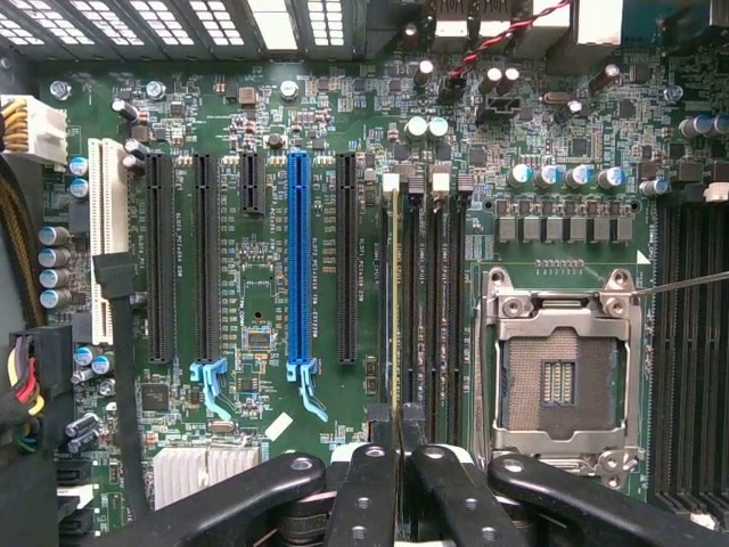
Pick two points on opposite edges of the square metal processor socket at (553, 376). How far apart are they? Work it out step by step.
Real size ≈ 6.6 cm
Endpoints: (495, 378), (640, 375)
Apparent size = √((640 - 495)² + (378 - 375)²) = 145 px
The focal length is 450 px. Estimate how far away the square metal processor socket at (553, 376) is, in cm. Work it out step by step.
Distance = focal length × real size / apparent size = 450 × 6.6 / 145 = 20.5 cm
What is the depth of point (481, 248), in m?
0.200
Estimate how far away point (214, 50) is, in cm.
18.8
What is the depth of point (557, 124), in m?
0.199
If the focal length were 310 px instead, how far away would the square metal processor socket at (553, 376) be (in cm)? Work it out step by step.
Distance = focal length × real size / apparent size = 310 × 6.6 / 145 = 14.1 cm
